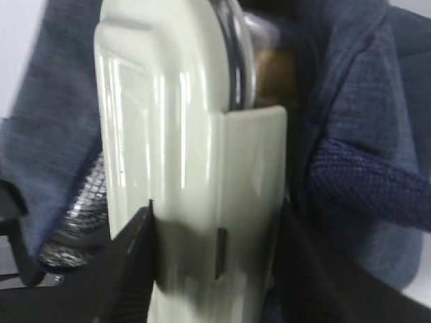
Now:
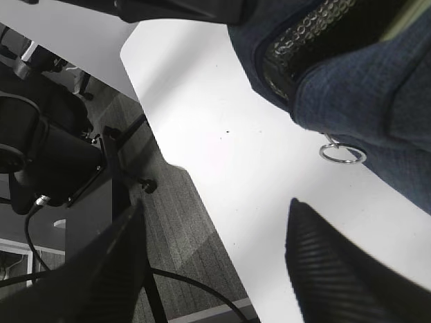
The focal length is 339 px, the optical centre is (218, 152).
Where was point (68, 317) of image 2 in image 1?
on the gripper
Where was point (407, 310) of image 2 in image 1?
on the gripper
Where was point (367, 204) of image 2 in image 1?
out of view
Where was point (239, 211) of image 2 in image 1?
out of view
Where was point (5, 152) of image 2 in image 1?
out of view
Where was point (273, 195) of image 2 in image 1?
out of view
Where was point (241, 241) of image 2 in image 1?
out of view
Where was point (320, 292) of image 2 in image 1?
on the gripper
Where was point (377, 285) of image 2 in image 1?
on the gripper
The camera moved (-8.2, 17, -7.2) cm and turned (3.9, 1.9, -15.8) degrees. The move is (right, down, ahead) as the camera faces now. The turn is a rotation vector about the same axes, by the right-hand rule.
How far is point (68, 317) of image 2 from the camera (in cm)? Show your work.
Match in image 1: it moves with the camera, so can't triangulate
Estimated depth ≈ 6.0 cm
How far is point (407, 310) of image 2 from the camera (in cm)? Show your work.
Match in image 1: it moves with the camera, so can't triangulate
Estimated depth ≈ 6.1 cm
